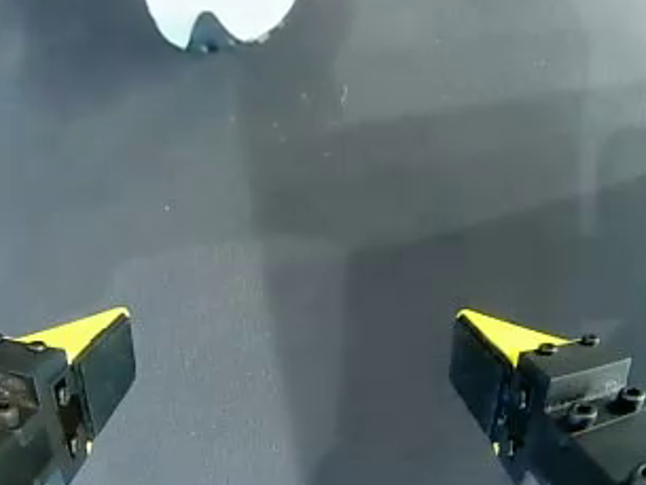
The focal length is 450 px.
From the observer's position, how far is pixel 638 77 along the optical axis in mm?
259

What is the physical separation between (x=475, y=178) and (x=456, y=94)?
5.5 centimetres

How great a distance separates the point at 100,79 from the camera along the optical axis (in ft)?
0.858

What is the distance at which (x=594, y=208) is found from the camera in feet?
0.824

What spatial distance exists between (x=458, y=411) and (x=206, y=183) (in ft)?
0.659

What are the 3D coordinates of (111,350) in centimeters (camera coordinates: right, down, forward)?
(-5.2, 2.9, 10.1)

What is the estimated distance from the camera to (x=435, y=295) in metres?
0.248

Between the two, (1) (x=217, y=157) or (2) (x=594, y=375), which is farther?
(1) (x=217, y=157)

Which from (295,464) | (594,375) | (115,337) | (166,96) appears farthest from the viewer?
(166,96)

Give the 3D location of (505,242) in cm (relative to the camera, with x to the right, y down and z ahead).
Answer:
(10.8, 0.3, 25.0)

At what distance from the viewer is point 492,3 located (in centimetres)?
26.5

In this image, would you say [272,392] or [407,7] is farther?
[407,7]

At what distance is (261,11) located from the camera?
0.718 feet

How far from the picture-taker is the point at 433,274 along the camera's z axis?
0.816 feet

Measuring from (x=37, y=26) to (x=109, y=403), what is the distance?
0.316 meters

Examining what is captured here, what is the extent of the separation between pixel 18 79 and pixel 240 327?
9.72 inches

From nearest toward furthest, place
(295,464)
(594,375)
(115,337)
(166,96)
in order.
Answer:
(594,375), (115,337), (295,464), (166,96)

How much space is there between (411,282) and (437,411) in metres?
0.079

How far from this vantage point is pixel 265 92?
0.851 feet

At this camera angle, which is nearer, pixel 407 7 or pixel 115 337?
pixel 115 337

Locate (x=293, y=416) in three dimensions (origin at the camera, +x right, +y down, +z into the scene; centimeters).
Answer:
(-1.5, 10.0, 24.2)

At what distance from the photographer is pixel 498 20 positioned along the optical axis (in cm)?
26.3

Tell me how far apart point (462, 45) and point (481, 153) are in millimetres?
75
